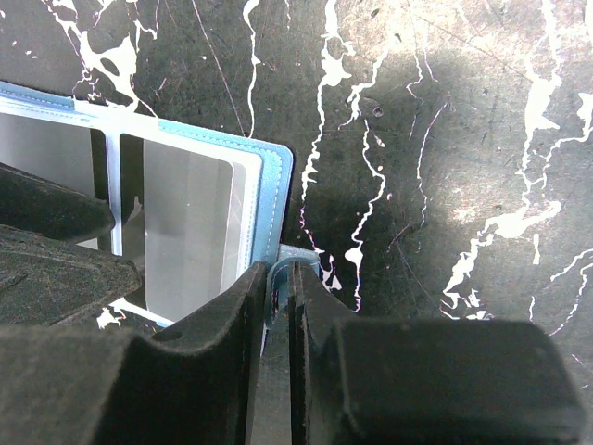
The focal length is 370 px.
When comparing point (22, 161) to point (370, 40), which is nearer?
point (370, 40)

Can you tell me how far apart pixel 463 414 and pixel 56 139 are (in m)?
0.183

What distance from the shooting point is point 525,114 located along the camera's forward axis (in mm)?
112

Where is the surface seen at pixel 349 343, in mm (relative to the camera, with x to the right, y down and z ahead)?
(6, 13, 40)

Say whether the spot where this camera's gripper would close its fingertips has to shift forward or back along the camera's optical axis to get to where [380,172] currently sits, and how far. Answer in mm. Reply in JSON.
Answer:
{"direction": "back", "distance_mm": 18}

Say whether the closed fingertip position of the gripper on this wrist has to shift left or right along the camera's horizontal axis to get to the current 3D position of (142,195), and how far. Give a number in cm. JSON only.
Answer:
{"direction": "left", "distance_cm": 5.9}

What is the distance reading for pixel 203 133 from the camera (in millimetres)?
145

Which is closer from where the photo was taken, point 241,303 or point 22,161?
point 241,303

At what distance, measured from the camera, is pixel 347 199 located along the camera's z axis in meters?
0.139

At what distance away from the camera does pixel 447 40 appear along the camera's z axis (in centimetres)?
11.2

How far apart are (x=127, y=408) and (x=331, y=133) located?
0.379 feet

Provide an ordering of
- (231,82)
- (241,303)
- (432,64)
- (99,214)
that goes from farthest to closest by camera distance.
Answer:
(99,214) → (231,82) → (432,64) → (241,303)

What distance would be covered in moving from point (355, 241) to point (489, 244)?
48 mm

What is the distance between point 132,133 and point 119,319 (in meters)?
0.108

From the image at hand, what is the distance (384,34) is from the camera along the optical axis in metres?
0.116

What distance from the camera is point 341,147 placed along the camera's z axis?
0.435 feet

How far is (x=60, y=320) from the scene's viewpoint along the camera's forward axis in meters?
0.116

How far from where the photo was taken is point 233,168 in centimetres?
14.1

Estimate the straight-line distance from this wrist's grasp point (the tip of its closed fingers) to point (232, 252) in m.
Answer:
0.021

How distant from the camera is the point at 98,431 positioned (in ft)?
0.091

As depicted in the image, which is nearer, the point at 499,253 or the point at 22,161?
the point at 499,253

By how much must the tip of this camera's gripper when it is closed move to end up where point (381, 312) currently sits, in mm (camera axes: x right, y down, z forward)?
(43, 19, 2)

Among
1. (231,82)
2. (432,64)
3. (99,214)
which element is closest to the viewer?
(432,64)

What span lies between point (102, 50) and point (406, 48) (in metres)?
0.120

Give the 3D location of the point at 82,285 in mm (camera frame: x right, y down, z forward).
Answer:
(-70, 19, 117)

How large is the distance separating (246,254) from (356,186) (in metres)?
0.053

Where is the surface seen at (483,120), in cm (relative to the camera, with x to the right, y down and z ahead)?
(6.0, -3.4, 11.6)
